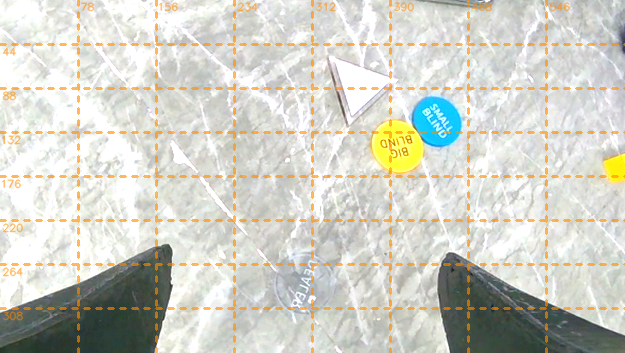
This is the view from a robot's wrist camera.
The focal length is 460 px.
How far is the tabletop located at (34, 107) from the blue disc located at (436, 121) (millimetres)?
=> 350
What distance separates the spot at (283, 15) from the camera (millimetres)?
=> 445
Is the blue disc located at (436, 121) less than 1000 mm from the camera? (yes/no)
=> Yes
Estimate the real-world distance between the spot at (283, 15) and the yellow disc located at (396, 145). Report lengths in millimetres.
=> 164
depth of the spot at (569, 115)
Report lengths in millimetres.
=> 485
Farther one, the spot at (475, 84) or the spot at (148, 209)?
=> spot at (475, 84)
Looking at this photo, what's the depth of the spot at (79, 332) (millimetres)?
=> 91
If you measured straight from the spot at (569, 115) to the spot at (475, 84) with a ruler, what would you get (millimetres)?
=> 112
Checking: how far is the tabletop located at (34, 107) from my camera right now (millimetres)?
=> 374
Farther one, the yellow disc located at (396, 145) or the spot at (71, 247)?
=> yellow disc located at (396, 145)
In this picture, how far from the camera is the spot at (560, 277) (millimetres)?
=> 430
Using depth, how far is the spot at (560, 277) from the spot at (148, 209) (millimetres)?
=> 384
